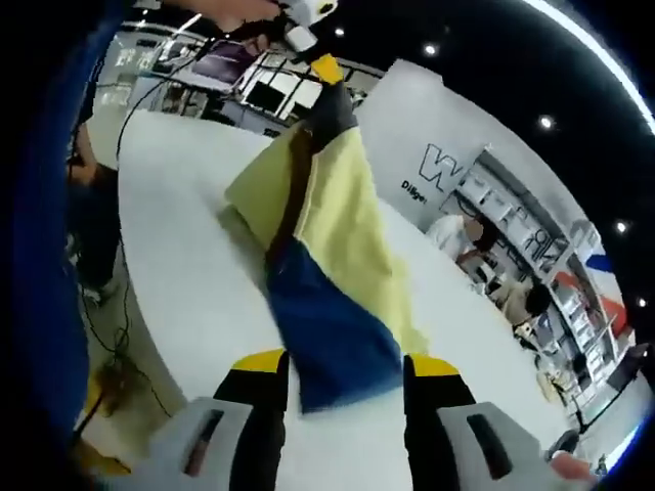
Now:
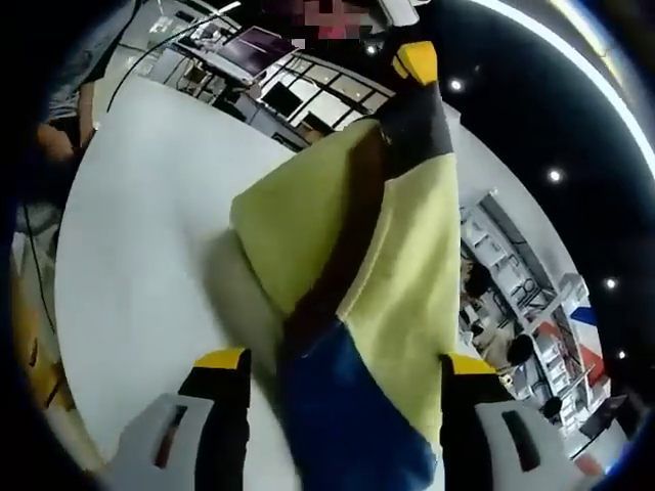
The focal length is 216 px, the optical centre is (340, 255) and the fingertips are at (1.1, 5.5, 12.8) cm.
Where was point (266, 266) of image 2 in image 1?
[259, 222]
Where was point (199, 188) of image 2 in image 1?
[204, 183]
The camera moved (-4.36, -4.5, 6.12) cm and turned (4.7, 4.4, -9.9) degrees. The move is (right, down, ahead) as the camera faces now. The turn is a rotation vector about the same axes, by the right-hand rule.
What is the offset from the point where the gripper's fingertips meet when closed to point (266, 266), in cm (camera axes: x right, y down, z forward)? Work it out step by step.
In image 1: (259, 222)
Lens distortion: too large to triangulate
Depth ≈ 16.7 cm
Right of the camera ≈ -6.0 cm
Down from the camera ≈ 0.9 cm
Offset = (right, down, depth) - fingertips = (-6.0, 0.9, 16.7) - (1.1, 5.5, 12.8) = (-7.1, -4.6, 3.9) cm
Between the fingers? no
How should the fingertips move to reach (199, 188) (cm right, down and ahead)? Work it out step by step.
In image 1: (204, 183)
Lens distortion: too large to triangulate
Depth ≈ 19.6 cm
Right of the camera ≈ -15.9 cm
Down from the camera ≈ -7.5 cm
Offset = (right, down, depth) - fingertips = (-15.9, -7.5, 19.6) - (1.1, 5.5, 12.8) = (-17.0, -13.0, 6.8) cm
Between the fingers? no
